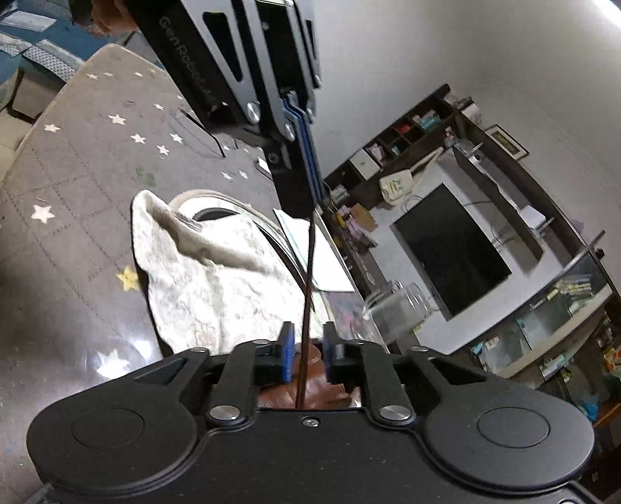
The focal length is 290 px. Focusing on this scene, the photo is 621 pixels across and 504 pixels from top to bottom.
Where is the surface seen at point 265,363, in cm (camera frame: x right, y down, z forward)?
(-1.5, 3.4, 8.8)

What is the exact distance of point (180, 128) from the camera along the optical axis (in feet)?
1.515

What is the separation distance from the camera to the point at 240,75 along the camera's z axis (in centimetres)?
7.3

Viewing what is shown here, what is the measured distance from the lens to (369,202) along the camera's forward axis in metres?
2.794

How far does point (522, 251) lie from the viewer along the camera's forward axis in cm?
189.4

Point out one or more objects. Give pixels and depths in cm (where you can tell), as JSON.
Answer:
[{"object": "tabletop", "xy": [85, 163], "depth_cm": 23.3}, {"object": "brown lace", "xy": [309, 271]}]

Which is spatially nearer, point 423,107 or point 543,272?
point 543,272

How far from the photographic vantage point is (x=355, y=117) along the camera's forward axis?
2.363 metres

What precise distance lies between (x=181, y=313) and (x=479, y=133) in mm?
2686

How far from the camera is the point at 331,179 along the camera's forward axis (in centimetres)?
286.4

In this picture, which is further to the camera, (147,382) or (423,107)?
(423,107)

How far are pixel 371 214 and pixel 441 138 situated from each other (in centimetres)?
104.3

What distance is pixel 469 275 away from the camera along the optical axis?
2112 mm

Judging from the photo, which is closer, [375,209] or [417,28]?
[417,28]

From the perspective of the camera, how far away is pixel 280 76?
0.108 meters

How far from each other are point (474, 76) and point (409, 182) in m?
1.468

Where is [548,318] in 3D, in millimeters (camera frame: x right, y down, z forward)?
(1633, 414, 1468)

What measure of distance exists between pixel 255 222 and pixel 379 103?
7.758 ft
